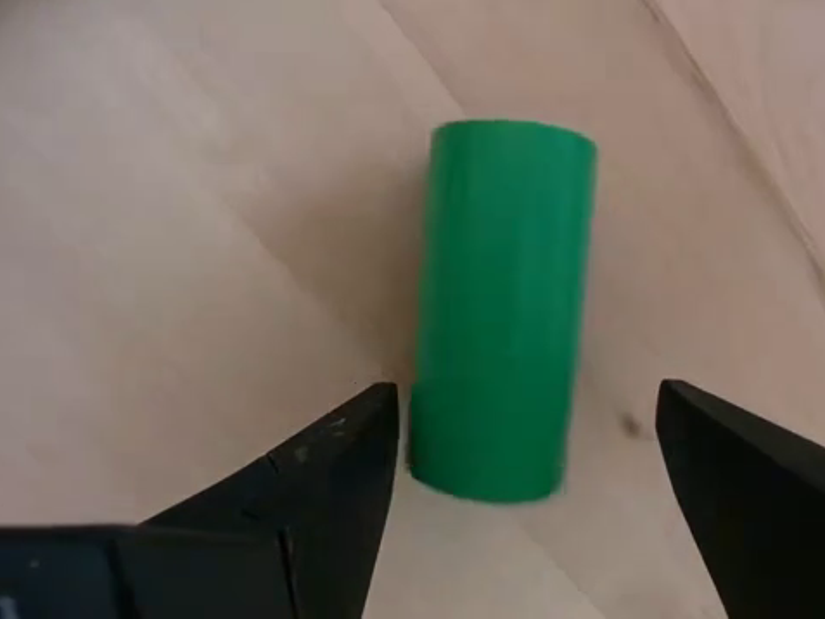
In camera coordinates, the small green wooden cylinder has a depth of 89 mm.
